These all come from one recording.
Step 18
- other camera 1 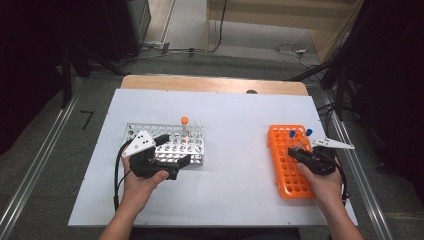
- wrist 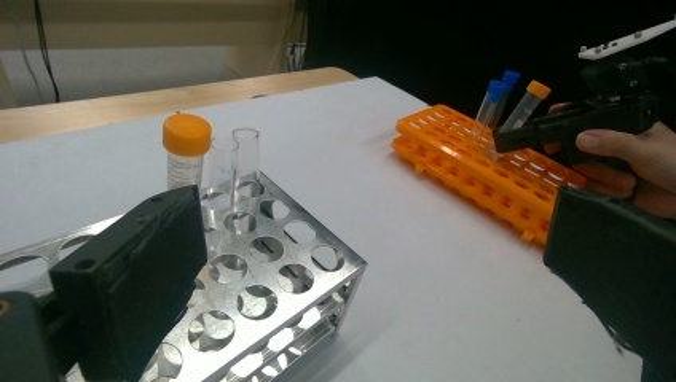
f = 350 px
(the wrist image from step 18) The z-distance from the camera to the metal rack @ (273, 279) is 16.9 cm.
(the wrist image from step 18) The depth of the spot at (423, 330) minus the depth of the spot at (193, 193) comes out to 16.8 cm.
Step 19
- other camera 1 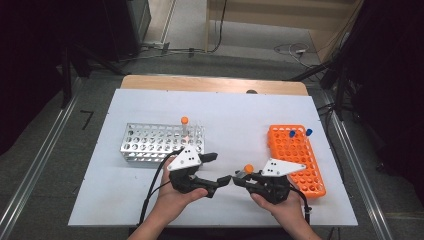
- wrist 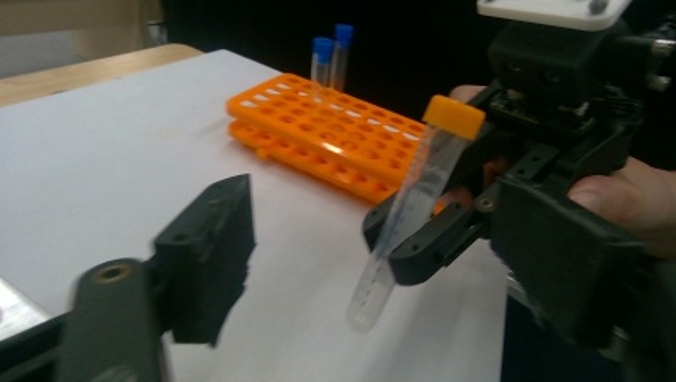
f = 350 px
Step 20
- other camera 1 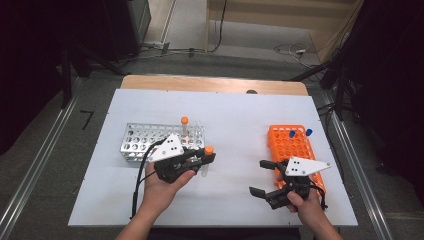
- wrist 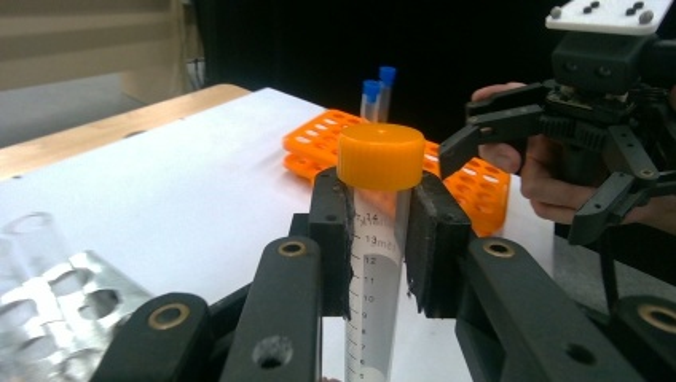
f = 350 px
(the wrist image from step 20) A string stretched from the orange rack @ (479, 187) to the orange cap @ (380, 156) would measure 30.8 cm.
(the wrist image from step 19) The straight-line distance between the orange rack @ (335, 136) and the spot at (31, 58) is 213.4 cm.
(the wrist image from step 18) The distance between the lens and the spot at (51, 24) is 117.0 cm.
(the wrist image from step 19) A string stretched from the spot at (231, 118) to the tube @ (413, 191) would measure 32.2 cm.
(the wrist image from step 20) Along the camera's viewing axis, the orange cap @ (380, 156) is 8.5 cm out.
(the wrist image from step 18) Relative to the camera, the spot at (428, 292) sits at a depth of 28.1 cm.
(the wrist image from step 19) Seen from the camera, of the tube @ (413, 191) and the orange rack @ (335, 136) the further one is the orange rack.
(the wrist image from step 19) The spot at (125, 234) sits 25.2 cm from the camera.
